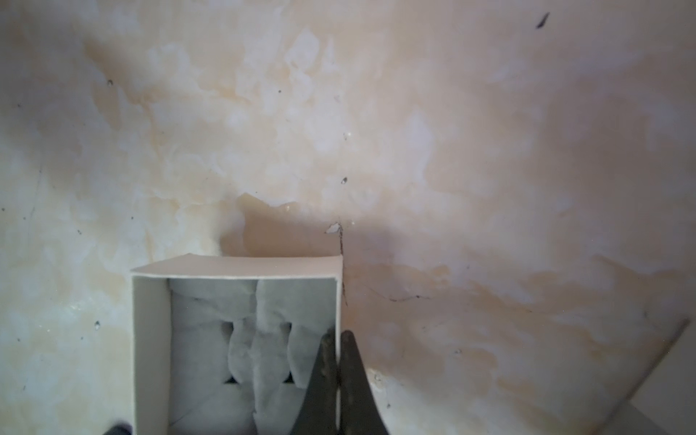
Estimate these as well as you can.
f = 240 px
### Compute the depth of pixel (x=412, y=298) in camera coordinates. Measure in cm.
The depth is 10.8 centimetres.

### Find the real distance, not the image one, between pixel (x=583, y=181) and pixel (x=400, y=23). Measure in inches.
Around 3.8 inches.

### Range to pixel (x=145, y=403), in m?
0.096 metres from the camera.

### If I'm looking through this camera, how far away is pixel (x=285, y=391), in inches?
Depth: 4.1 inches.

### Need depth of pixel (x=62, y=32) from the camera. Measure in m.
That's 0.140 metres.

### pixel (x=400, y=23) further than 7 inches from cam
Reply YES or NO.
NO

